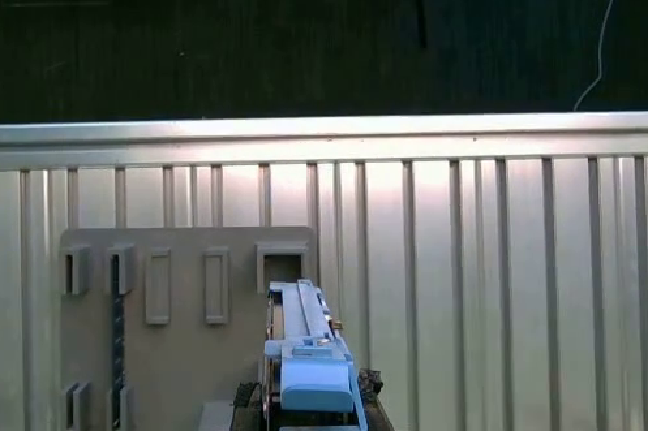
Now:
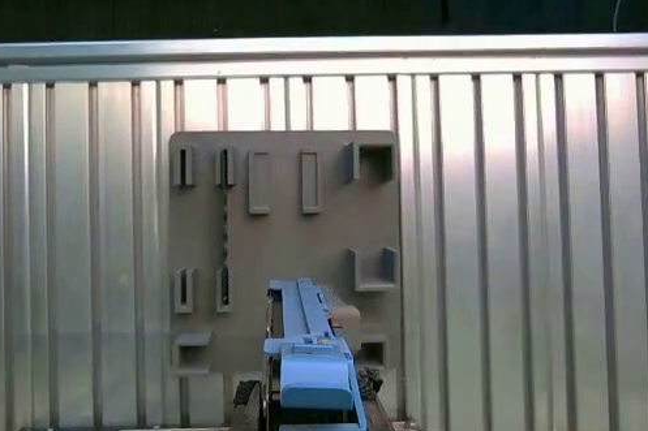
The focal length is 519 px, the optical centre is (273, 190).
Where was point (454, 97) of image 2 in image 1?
[383, 184]
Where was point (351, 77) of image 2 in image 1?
[265, 164]
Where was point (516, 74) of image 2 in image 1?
[453, 160]
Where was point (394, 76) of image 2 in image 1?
[314, 162]
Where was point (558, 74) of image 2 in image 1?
[501, 160]
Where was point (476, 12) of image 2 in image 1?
[455, 35]
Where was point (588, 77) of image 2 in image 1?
[535, 162]
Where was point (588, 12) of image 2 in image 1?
[573, 34]
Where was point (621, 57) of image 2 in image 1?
[573, 139]
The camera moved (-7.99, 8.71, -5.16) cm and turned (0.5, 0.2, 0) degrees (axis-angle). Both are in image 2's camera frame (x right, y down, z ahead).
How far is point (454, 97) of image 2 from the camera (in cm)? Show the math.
Same point in image 1: (383, 184)
Lens distortion: small
With the camera's turn undone = (383, 184) rotated by (-0.5, -0.2, 0) degrees = (381, 189)
Shift in y = 189 - 97 = 92 px
Pixels from centre = 189 - 190 = -1 px
Depth = (focal length · move down - pixels from centre · move ahead) / shift = (519 · 8.71 - (-1) · (-5.16)) / 92 = (4520.49 - 5.16) / 92 = 4515.33 / 92 = 49.1 cm
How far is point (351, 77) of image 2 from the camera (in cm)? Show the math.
Same point in image 1: (265, 164)
Lens distortion: small
With the camera's turn undone = (265, 164) rotated by (-0.5, -0.2, 0) degrees = (263, 169)
Shift in y = 169 - 77 = 92 px
Pixels from centre = 169 - 190 = -21 px
Depth = (focal length · move down - pixels from centre · move ahead) / shift = (519 · 8.71 - (-21) · (-5.16)) / 92 = (4520.49 - 108.36) / 92 = 4412.13 / 92 = 48.0 cm
